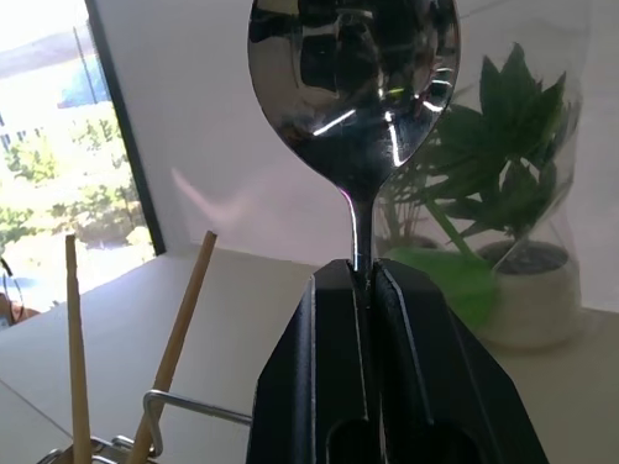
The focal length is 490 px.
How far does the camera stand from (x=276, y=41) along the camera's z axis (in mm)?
112

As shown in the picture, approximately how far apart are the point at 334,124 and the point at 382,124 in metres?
0.011

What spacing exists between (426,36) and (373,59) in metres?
0.012

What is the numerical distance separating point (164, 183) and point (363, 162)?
851 mm

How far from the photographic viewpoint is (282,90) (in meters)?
0.113

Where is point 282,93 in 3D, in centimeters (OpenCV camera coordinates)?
(-0.6, -3.2, 11.3)

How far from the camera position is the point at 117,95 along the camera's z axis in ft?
2.953

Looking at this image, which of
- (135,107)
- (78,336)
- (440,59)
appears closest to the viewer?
(440,59)

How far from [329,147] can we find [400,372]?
0.060 meters

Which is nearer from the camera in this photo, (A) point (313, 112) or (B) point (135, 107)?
(A) point (313, 112)

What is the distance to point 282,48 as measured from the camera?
112 millimetres

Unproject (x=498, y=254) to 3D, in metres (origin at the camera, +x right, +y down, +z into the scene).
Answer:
(0.158, 0.019, 0.415)

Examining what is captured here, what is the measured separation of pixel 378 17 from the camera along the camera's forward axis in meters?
0.109

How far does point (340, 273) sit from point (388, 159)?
35 millimetres

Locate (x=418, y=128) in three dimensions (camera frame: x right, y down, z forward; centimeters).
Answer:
(2.5, -2.4, 11.3)

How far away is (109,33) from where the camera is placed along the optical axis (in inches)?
33.63

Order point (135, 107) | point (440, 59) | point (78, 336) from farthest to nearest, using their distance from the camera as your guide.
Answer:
point (135, 107)
point (78, 336)
point (440, 59)

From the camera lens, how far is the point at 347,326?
0.235ft

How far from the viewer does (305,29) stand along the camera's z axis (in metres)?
0.111

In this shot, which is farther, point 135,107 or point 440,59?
point 135,107

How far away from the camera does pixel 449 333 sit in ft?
0.228
